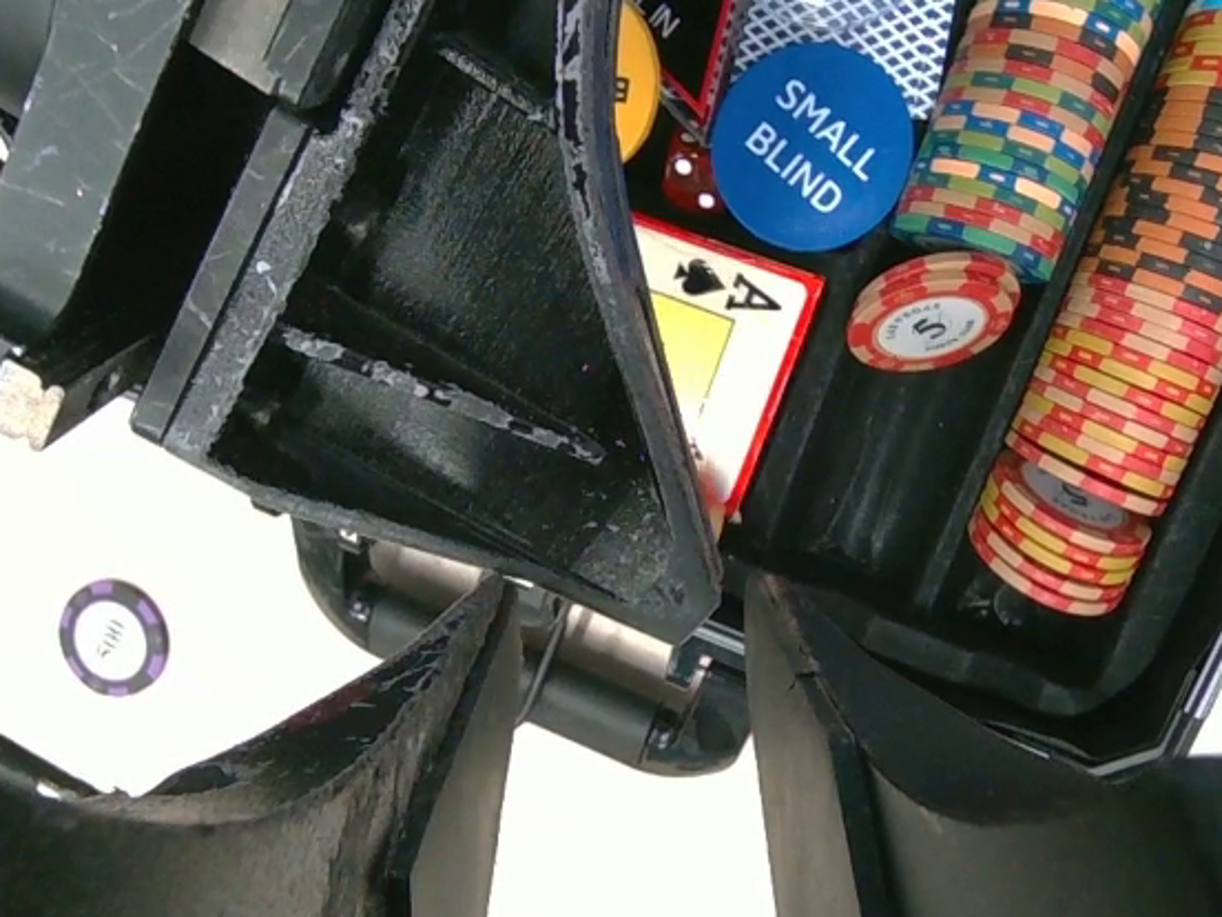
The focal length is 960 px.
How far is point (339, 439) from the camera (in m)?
0.134
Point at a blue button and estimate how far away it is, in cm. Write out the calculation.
Pixel: (815, 136)
Endpoints: (811, 43), (811, 251)
Apparent size = 251 - 43 = 208 px
Actual size ~ 4.9 cm
Distance = focal length * actual size / apparent size = 960 * 4.9 / 208 = 22.6 cm
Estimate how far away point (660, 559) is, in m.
0.143
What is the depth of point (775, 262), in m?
0.239
